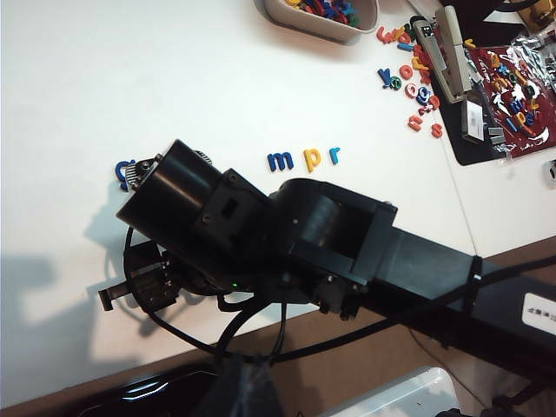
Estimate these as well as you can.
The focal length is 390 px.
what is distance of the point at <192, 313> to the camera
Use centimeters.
43.0 centimeters
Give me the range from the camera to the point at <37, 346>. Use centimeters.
36.5 centimeters
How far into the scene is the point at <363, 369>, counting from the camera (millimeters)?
1393 millimeters
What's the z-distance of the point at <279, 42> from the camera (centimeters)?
57.0 centimeters
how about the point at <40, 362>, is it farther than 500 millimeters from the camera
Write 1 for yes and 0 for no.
0
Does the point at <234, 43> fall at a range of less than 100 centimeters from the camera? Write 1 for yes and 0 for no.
1
